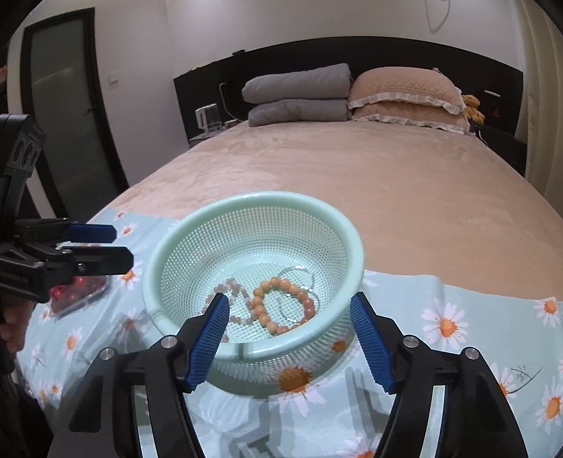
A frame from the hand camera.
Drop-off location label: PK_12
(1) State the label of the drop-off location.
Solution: The drop-off location label is PK_12.
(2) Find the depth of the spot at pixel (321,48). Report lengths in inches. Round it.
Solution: The spot at pixel (321,48) sits about 47 inches away.
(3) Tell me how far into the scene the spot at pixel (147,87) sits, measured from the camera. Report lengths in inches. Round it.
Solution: Looks like 59 inches.
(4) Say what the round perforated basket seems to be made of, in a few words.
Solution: Light green plastic
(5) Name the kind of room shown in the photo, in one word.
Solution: Bedroom
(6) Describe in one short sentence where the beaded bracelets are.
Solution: The beaded bracelets are inside the basket.
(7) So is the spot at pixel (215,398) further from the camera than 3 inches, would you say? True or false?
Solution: true
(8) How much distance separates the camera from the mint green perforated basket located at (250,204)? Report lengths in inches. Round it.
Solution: I'd say 11 inches.
